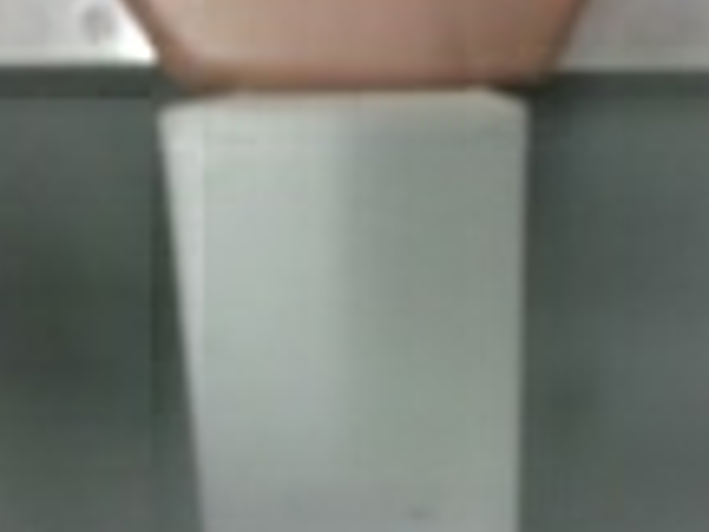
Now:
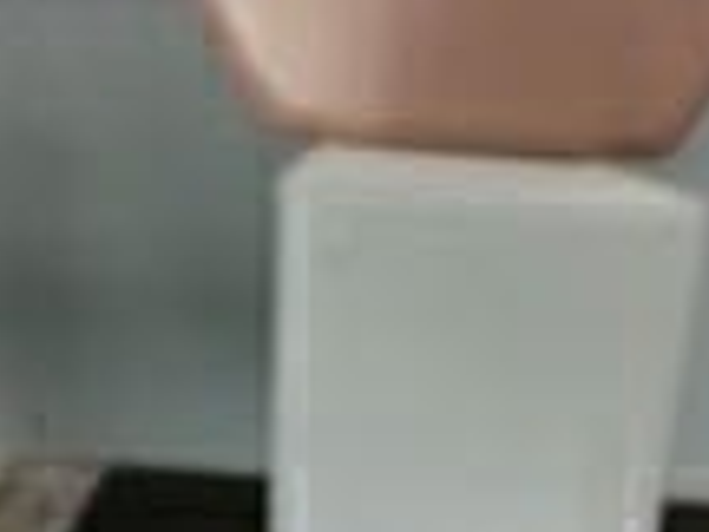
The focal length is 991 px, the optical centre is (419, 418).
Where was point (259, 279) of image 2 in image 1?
hidden
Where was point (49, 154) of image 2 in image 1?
[62, 277]
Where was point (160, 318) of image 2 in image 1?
[181, 451]
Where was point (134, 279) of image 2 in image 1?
[153, 409]
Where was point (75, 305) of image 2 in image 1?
[87, 438]
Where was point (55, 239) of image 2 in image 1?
[67, 368]
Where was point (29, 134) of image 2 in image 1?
[40, 257]
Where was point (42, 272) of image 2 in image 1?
[52, 403]
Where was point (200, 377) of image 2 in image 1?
hidden
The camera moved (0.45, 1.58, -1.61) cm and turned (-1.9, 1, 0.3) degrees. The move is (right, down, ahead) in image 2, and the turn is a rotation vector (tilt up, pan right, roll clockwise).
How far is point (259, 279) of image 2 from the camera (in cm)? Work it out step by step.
In image 1: hidden, so can't triangulate
Depth by eye ≈ 15.3 cm
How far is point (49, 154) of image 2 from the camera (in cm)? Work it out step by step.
In image 1: (62, 277)
Lens distortion: small
Corrected for the turn = (62, 277) rotated by (1.9, -1, -0.3) degrees = (40, 244)
Parallax in y = 244 - 154 = 90 px
Pixels from centre = 244 - 418 = -174 px
Depth = (focal length · move down - pixels from centre · move ahead) / parallax = (991 · 1.58 - (-174) · (-1.61)) / 90 = (1565.78 - 280.14) / 90 = 1285.64 / 90 = 14.3 cm
